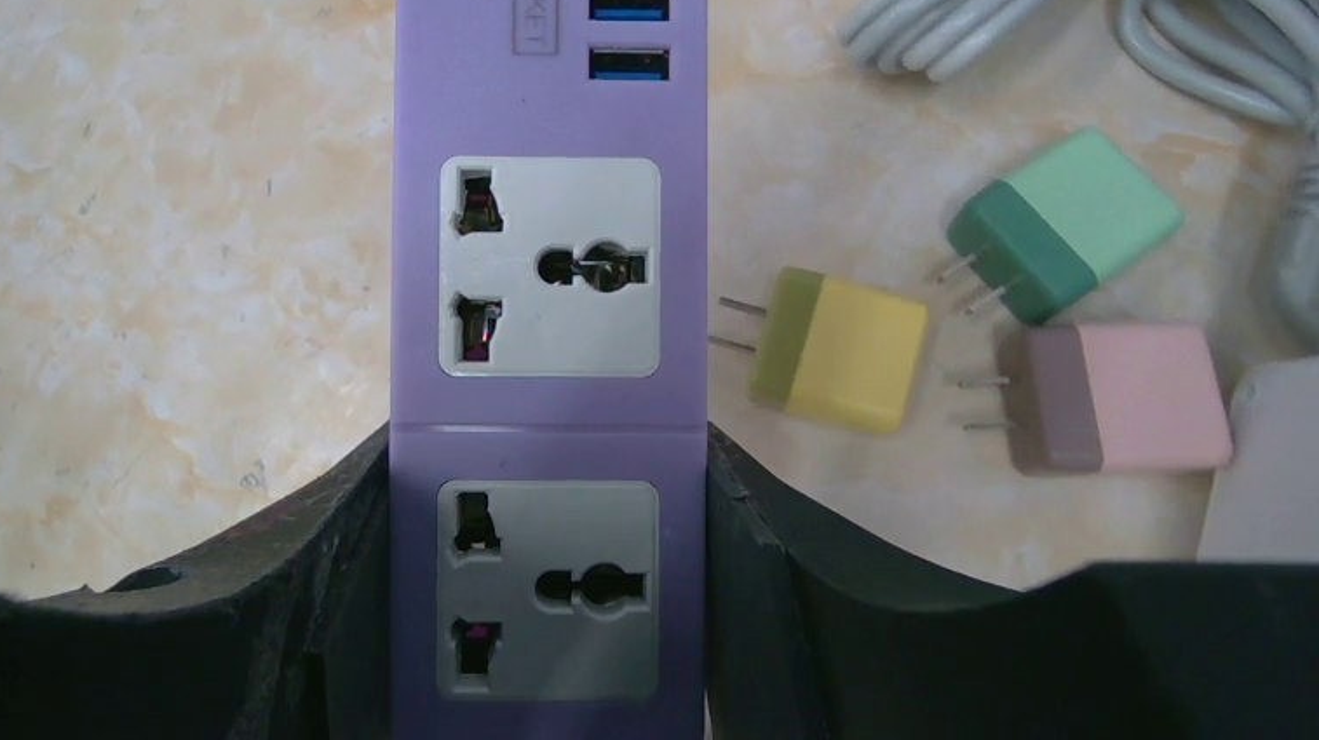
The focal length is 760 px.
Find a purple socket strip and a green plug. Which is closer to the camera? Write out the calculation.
Purple socket strip: at (511, 91), depth ≈ 11.4 cm
Green plug: at (1065, 222), depth ≈ 21.4 cm
Comparison: 11.4 < 21.4
Answer: purple socket strip
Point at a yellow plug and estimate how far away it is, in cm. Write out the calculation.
Position in the image: (838, 349)
Opposite edges: (800, 415), (834, 278)
Size in pixels = sqrt((834 - 800)^2 + (415 - 278)^2) = 141 px
Actual size ≈ 4.2 cm
Distance = focal length * actual size / size in pixels = 760 * 4.2 / 141 = 22.6 cm
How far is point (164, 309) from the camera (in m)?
0.31
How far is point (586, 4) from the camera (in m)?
0.11
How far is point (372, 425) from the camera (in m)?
0.27
